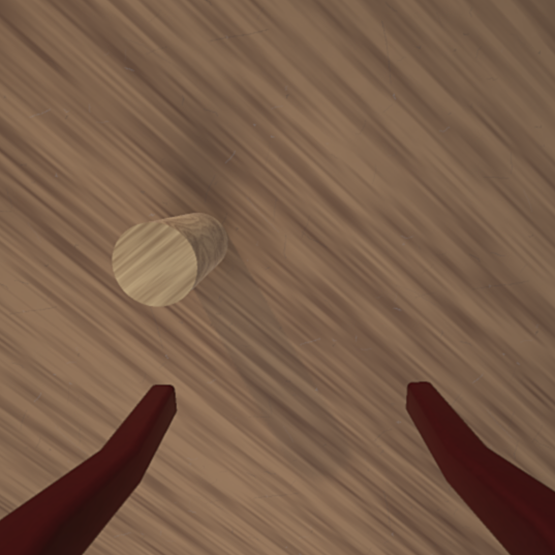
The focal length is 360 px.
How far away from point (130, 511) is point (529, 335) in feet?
0.88

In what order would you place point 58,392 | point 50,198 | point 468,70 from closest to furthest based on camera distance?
point 468,70 → point 50,198 → point 58,392

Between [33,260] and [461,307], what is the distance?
239 mm

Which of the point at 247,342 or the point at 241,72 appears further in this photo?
the point at 247,342

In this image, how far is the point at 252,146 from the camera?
0.18m

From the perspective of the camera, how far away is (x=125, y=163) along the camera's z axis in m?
0.19

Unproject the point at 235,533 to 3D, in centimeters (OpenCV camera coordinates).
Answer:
(-2.8, 16.9, 24.0)

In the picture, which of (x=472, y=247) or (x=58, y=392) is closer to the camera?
(x=472, y=247)

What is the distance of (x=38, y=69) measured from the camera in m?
0.18

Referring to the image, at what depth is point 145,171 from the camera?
0.19m

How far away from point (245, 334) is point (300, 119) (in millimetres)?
119

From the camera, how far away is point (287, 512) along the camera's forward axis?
235mm

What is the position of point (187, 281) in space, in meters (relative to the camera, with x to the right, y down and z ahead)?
(-0.033, 0.001, 0.134)

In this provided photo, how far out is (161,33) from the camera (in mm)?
175

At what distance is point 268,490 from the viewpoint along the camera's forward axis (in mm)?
231

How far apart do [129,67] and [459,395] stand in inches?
9.87

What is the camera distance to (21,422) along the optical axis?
227 mm
